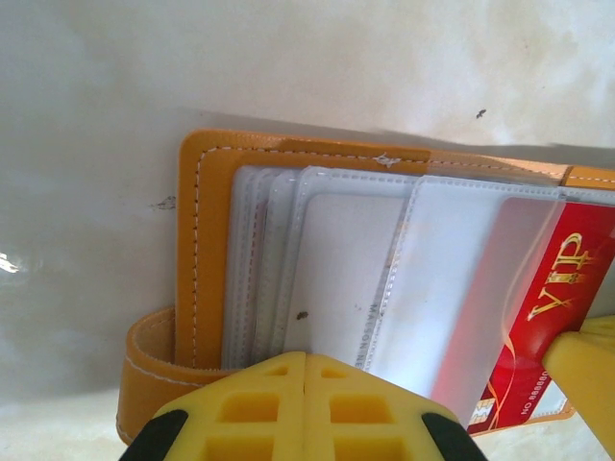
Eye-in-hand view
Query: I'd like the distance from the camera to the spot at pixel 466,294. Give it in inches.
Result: 4.0
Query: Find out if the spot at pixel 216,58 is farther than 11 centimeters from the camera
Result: no
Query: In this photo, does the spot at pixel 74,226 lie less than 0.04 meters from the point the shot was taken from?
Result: no
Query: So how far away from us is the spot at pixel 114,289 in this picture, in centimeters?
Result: 8.2
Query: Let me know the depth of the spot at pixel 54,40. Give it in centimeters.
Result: 6.3
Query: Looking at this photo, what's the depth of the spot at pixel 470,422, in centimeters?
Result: 12.6
